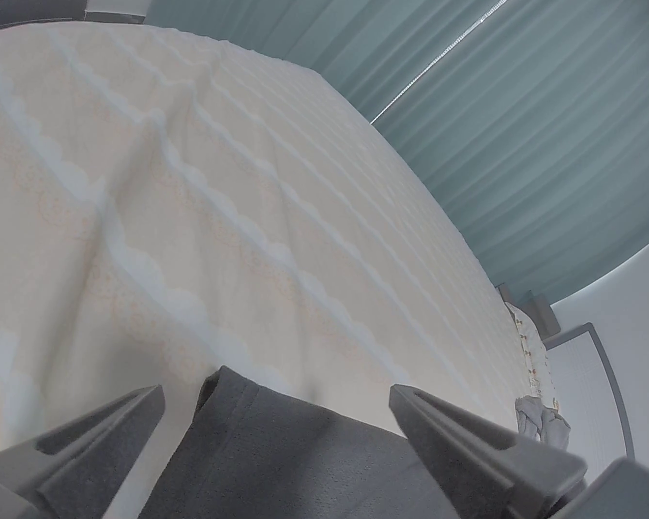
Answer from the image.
Measured from the camera, the surface at (59, 255) is seventy millimetres away.
Measured from the camera, the surface at (487, 274) is one thousand five hundred twenty-one millimetres away.
Measured from the camera, the surface at (355, 324) is one hundred ninety-four millimetres away.
